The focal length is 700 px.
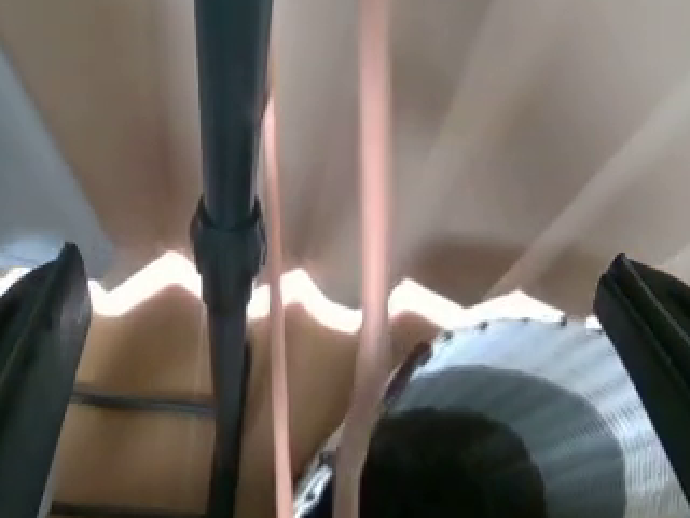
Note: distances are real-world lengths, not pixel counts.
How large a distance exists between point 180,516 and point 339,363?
32.6 cm

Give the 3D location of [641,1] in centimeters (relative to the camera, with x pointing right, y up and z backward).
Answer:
(23.5, 20.4, -58.8)

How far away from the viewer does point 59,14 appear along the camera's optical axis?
0.580 m

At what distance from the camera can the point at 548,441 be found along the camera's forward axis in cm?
88.6

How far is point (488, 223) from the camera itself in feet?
2.959

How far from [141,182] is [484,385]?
49.0cm

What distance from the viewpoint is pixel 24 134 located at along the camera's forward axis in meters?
0.552

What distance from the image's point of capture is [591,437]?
0.817 metres

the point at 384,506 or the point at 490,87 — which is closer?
the point at 490,87

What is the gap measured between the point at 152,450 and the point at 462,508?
454 millimetres

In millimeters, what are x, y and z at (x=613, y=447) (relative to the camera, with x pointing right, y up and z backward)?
(300, -212, -789)

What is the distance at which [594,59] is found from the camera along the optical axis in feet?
2.139

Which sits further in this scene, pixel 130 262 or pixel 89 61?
pixel 130 262

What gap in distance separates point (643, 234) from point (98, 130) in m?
0.647

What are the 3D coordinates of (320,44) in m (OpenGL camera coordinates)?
(-0.023, 0.196, -0.660)

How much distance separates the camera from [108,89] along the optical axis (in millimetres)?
701

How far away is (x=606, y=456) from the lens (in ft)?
2.627

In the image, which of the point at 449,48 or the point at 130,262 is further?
the point at 130,262

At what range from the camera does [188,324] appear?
3.499 ft

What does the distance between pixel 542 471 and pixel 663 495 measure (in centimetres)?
21.6

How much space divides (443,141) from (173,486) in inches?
23.63
